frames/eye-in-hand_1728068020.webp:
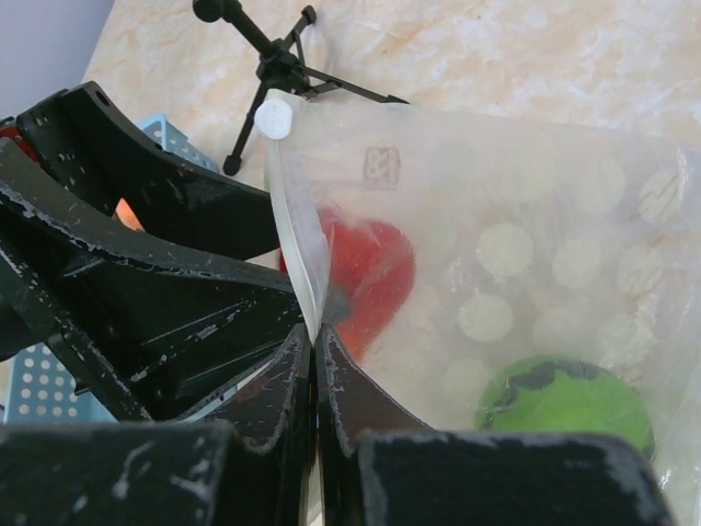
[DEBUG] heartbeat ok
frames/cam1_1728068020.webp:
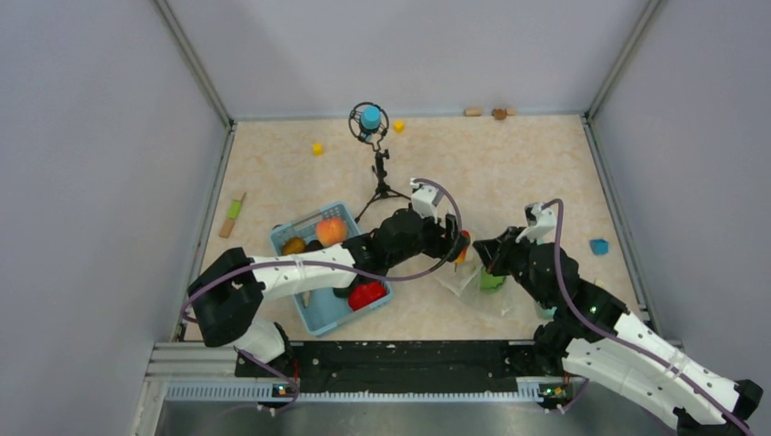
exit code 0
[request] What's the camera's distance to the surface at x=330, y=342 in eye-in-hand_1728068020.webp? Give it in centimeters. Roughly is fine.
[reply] 12 cm
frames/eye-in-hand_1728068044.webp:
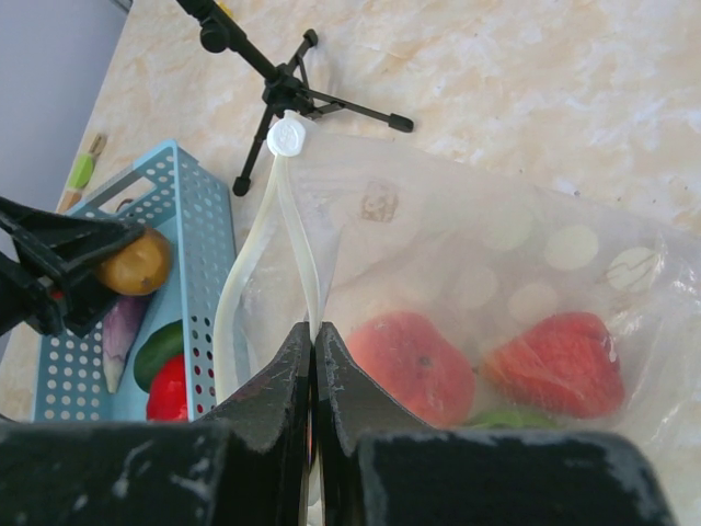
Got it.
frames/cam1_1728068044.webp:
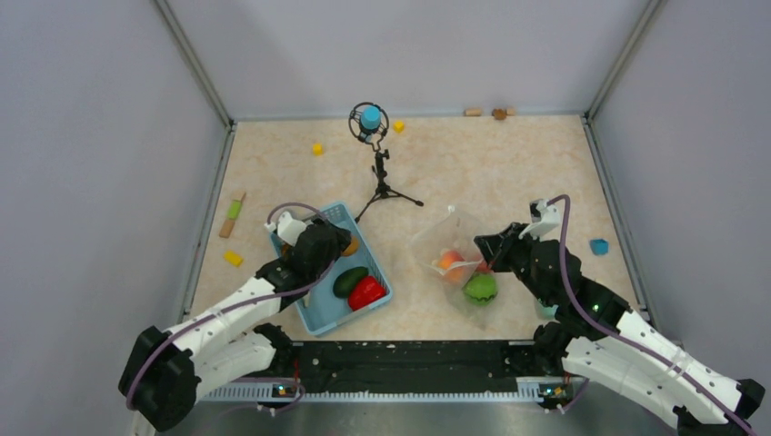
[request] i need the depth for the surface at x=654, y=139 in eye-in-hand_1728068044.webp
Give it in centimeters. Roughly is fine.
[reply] 32 cm
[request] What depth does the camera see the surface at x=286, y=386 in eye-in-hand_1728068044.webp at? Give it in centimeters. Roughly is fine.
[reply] 9 cm
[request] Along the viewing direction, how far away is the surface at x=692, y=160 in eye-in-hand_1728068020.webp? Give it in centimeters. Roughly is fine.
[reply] 29 cm
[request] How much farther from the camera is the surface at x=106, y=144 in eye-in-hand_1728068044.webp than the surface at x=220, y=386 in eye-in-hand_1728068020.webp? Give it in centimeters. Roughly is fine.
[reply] 53 cm
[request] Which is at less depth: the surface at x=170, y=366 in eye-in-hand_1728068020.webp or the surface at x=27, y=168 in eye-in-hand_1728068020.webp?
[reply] The surface at x=27, y=168 in eye-in-hand_1728068020.webp
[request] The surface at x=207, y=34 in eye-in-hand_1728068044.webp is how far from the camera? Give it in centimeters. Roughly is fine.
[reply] 35 cm
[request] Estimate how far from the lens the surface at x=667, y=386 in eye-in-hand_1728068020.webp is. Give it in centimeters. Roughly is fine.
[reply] 27 cm
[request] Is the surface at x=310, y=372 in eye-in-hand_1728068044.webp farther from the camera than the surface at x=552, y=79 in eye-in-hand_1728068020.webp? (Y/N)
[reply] N
